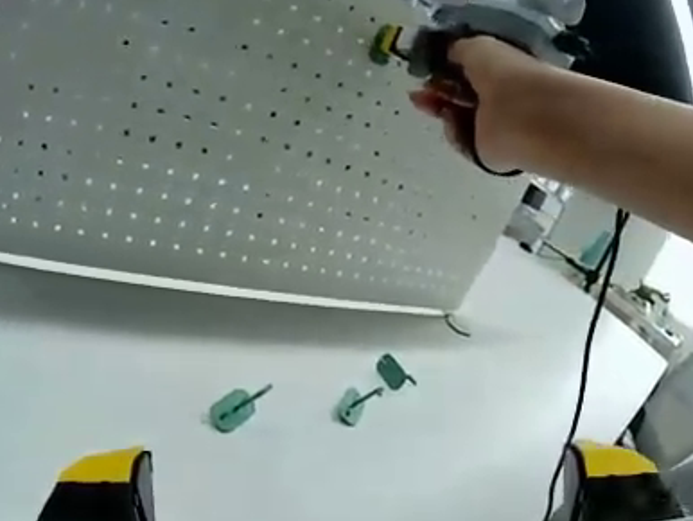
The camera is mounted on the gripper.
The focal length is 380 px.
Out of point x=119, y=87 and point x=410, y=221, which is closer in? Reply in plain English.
The nearer to the camera, of point x=119, y=87 and point x=410, y=221, is point x=119, y=87.
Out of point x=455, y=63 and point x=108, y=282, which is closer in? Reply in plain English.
The nearer to the camera, of point x=455, y=63 and point x=108, y=282, is point x=455, y=63.
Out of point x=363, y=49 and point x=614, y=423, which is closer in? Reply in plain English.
The nearer to the camera, of point x=363, y=49 and point x=614, y=423, is point x=363, y=49.
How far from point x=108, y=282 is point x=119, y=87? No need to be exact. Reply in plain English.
Point x=119, y=87 and point x=108, y=282 are 196 mm apart.
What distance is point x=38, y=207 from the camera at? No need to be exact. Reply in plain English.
Point x=38, y=207 has a depth from the camera of 271 mm.
